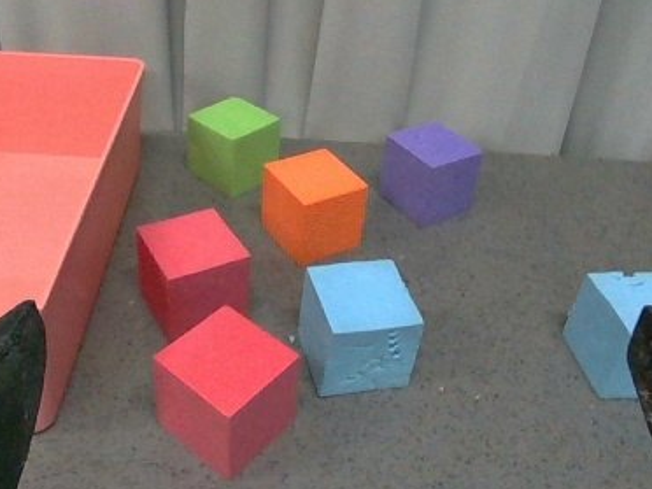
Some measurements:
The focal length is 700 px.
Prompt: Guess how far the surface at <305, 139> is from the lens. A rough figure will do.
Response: 72 centimetres

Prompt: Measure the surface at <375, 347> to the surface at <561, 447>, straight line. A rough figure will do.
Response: 13 centimetres

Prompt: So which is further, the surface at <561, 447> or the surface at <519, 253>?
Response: the surface at <519, 253>

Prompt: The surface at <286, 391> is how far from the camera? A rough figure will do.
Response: 40 centimetres

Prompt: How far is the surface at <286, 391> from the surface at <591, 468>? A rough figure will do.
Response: 19 centimetres

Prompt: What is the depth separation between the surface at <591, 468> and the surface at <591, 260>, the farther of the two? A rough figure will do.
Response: 17 centimetres

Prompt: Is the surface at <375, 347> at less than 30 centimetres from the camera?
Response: no

